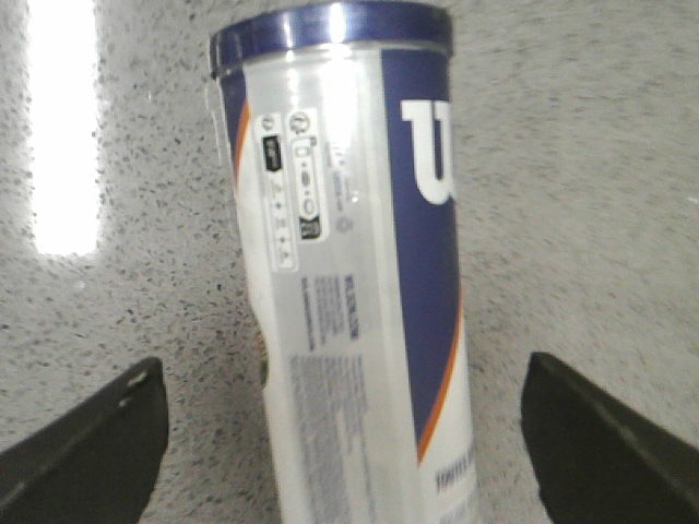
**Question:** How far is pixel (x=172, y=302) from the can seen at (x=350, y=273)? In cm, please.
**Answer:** 12.8 centimetres

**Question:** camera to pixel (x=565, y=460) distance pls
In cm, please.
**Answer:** 9.8 centimetres

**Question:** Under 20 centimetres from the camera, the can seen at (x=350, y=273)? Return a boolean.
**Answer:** True

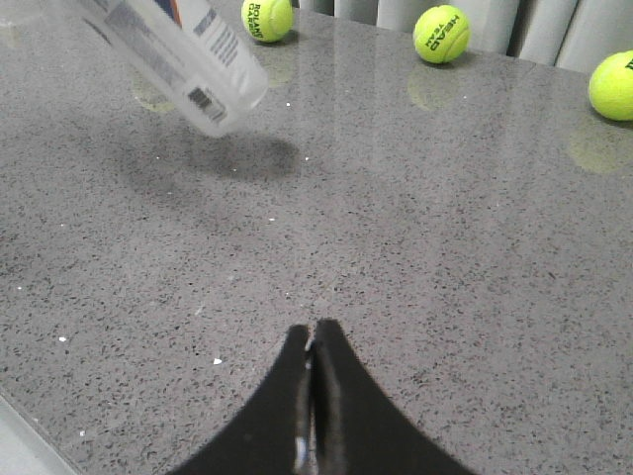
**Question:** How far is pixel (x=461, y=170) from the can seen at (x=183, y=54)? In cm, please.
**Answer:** 25.4 centimetres

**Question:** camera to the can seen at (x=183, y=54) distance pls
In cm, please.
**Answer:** 35.3 centimetres

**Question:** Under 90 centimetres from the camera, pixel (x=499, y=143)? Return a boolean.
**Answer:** True

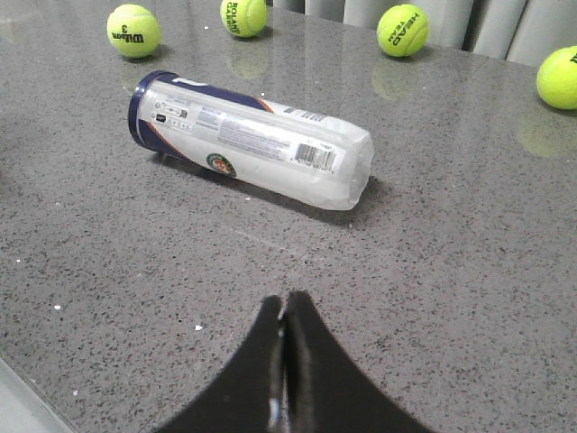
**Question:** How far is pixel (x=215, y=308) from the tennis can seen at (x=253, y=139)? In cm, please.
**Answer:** 13.7 centimetres

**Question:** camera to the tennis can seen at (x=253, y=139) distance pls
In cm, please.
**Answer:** 36.1 centimetres

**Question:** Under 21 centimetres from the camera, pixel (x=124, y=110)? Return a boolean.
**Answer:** False

